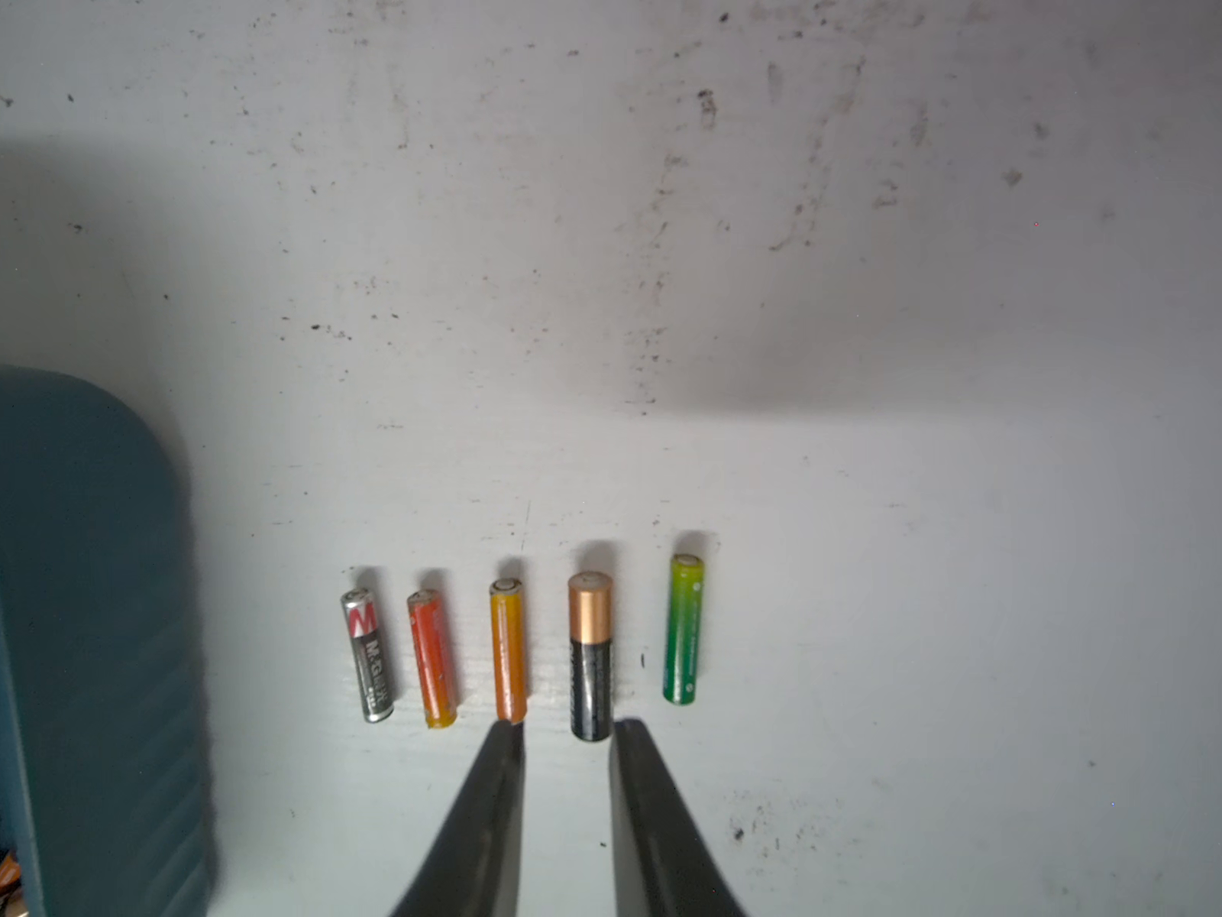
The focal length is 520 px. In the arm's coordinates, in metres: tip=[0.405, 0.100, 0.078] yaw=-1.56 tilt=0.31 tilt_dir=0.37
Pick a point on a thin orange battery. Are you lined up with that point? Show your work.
Thin orange battery: at (428, 625)
Spot straight below the gripper: (578, 602)
Offset right in the picture: about -0.049 m
Offset up in the picture: about -0.011 m
Picture right, in the arm's axes = (cos(yaw), sin(yaw)) = (cos(-1.56), sin(-1.56)) = (0.011, -1.000)
Picture up, in the arm's axes = (-sin(yaw), cos(yaw)) = (1.000, 0.011)
Move = offset right * picture right + offset up * picture up = -0.049 * (0.011, -1.000) + (-0.011) * (1.000, 0.011) = (-0.012, 0.049) m
Goal = tip + move = (0.405, 0.100) + (-0.012, 0.049) = (0.393, 0.149) m
Distance to move = sqrt((-0.012)^2 + 0.049^2) = 0.050 m
Lined up (within 0.02 m)? 0.050 >= 0.02, so no
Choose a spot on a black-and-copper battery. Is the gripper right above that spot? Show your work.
Black-and-copper battery: at (591, 587)
Spot straight below the gripper: (578, 602)
Offset right in the picture: about 0.003 m
Offset up in the picture: about 0.004 m
Picture right, in the arm's axes = (cos(yaw), sin(yaw)) = (cos(-1.56), sin(-1.56)) = (0.011, -1.000)
Picture up, in the arm's axes = (-sin(yaw), cos(yaw)) = (1.000, 0.011)
Move = offset right * picture right + offset up * picture up = 0.003 * (0.011, -1.000) + 0.004 * (1.000, 0.011) = (0.004, -0.003) m
Goal = tip + move = (0.405, 0.100) + (0.004, -0.003) = (0.409, 0.097) m
Distance to move = sqrt(0.004^2 + (-0.003)^2) = 0.005 m
Lined up (within 0.02 m)? 0.005 < 0.02, so yes
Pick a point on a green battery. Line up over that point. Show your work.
Green battery: at (688, 571)
Spot straight below the gripper: (578, 602)
Offset right in the picture: about 0.032 m
Offset up in the picture: about 0.009 m
Picture right, in the arm's axes = (cos(yaw), sin(yaw)) = (cos(-1.56), sin(-1.56)) = (0.011, -1.000)
Picture up, in the arm's axes = (-sin(yaw), cos(yaw)) = (1.000, 0.011)
Move = offset right * picture right + offset up * picture up = 0.032 * (0.011, -1.000) + 0.009 * (1.000, 0.011) = (0.009, -0.032) m
Goal = tip + move = (0.405, 0.100) + (0.009, -0.032) = (0.414, 0.068) m
Distance to move = sqrt(0.009^2 + (-0.032)^2) = 0.033 m
Lined up to begin with (within 0.02 m)? 0.033 >= 0.02, so no
